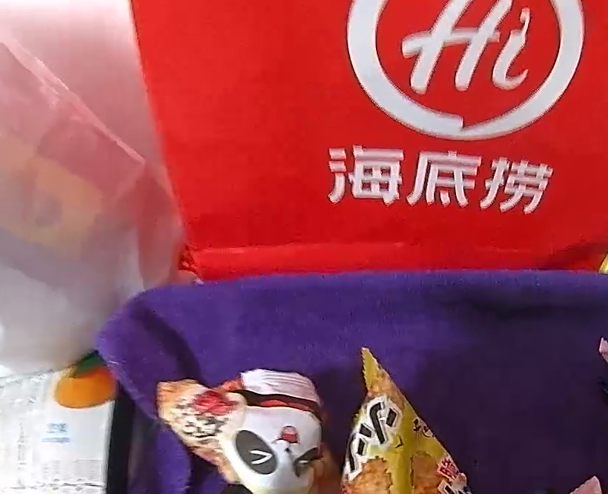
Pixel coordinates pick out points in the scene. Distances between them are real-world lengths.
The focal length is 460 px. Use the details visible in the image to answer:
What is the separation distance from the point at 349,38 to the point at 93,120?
0.139m

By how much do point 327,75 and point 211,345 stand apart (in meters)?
0.135

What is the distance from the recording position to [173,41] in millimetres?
141

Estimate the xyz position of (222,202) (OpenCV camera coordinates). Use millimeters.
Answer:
(-35, -20, 196)

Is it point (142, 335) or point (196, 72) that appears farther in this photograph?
point (142, 335)

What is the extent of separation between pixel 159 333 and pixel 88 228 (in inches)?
2.42

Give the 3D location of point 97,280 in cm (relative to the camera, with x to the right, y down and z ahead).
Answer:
(-10.2, 1.0, 20.9)

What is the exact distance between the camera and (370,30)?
14.2 cm

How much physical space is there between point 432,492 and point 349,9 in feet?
0.521

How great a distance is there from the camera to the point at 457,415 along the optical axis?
0.196 m

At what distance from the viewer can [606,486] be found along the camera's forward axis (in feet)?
0.527

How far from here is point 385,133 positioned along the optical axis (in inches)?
6.76

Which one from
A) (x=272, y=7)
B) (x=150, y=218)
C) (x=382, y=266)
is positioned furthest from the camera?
(x=150, y=218)

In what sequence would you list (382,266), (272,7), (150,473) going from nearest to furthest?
(272,7)
(150,473)
(382,266)

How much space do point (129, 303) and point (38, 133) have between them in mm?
94

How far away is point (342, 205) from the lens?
0.198 metres

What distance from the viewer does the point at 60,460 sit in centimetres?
19.1

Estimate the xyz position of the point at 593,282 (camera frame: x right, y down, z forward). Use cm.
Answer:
(15.7, 1.2, 21.5)

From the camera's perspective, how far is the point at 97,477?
18.6cm

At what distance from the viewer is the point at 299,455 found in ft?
0.438

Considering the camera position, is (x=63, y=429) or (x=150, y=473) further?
(x=63, y=429)

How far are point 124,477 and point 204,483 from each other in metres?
0.036
